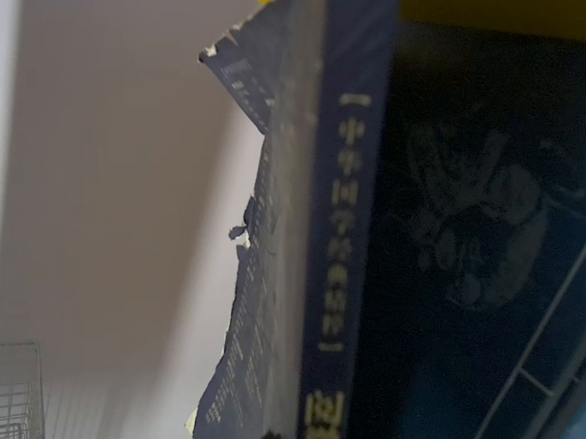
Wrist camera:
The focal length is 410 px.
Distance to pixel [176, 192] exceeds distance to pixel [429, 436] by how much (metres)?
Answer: 0.313
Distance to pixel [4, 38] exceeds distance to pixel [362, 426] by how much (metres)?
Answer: 0.190
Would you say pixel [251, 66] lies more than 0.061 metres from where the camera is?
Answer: Yes
